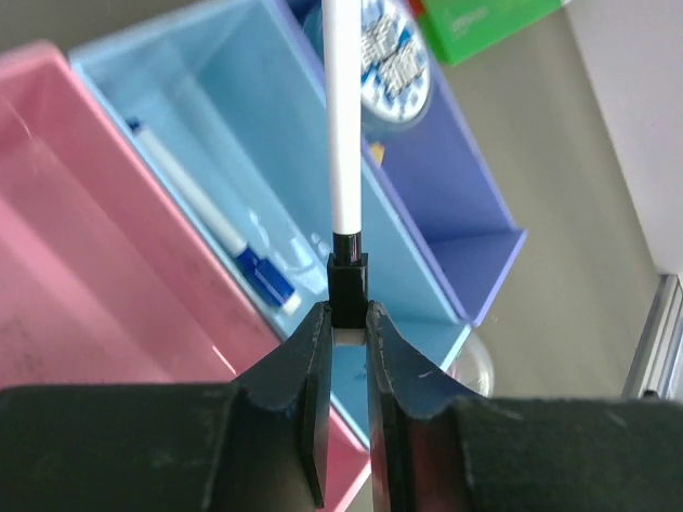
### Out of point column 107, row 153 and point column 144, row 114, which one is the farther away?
Point column 144, row 114.

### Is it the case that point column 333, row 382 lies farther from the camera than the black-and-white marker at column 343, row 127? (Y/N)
Y.

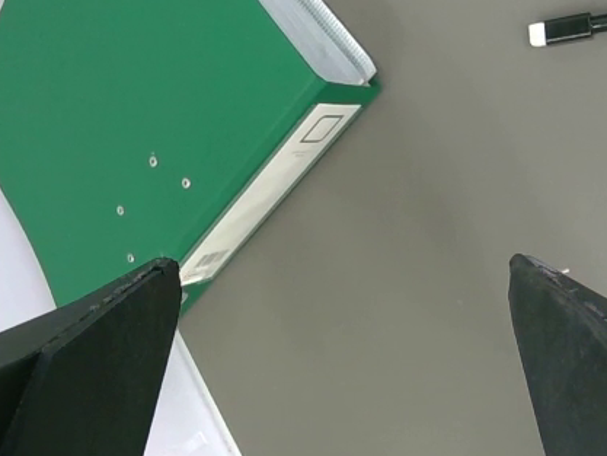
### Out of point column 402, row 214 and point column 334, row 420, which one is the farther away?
Point column 334, row 420.

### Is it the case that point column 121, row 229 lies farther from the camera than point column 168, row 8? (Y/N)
Y.

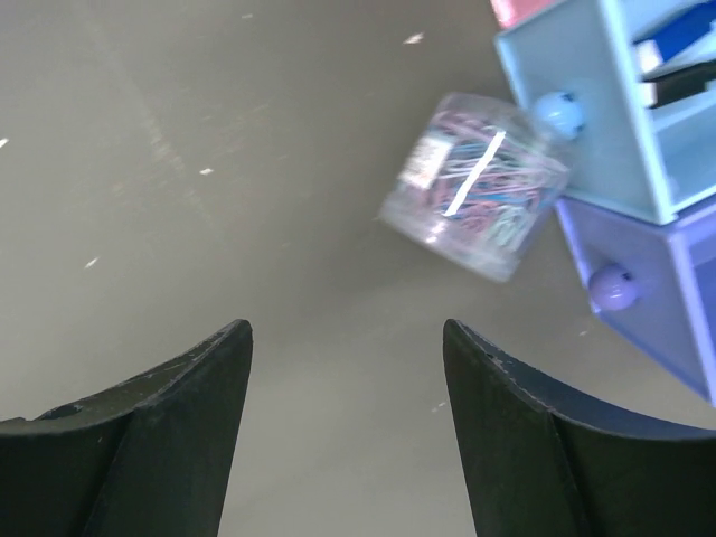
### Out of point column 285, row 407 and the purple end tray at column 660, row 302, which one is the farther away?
Point column 285, row 407.

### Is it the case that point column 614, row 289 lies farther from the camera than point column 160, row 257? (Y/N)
N.

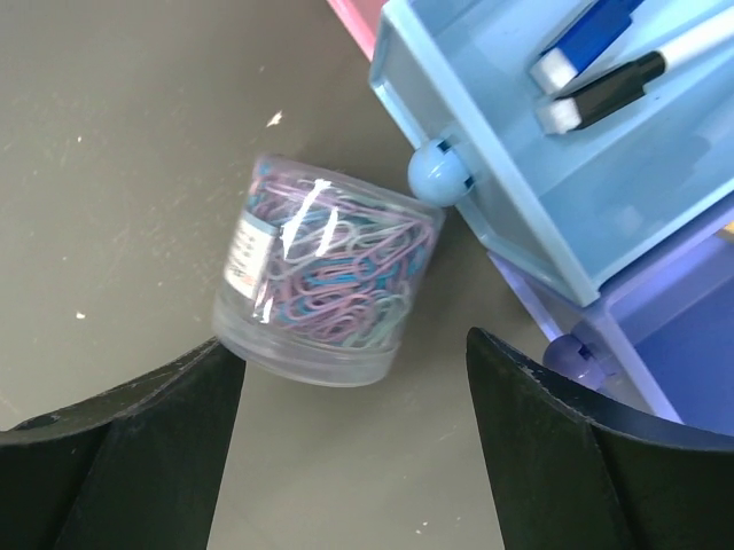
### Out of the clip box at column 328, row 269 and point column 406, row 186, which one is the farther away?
Point column 406, row 186.

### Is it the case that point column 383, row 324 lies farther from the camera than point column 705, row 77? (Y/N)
N.

